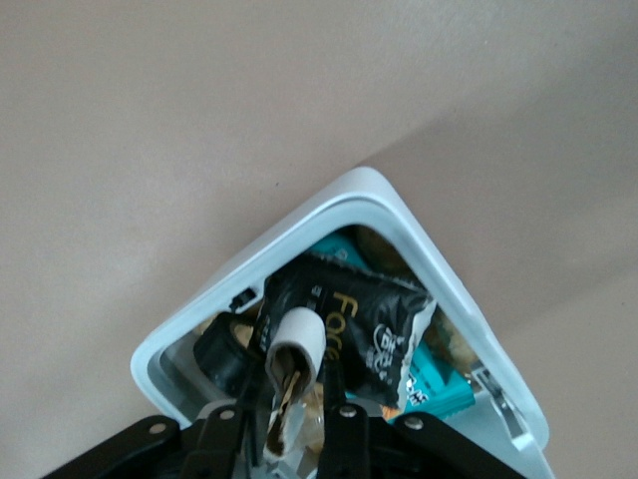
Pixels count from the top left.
Query: Am I, at my fingertips, closer than 3.8 cm to the teal packet at (440,385)?
Result: no
Query: How far am I from the black printed packet at (370,319), measured at the fingertips (centimeters)?
Result: 4.3
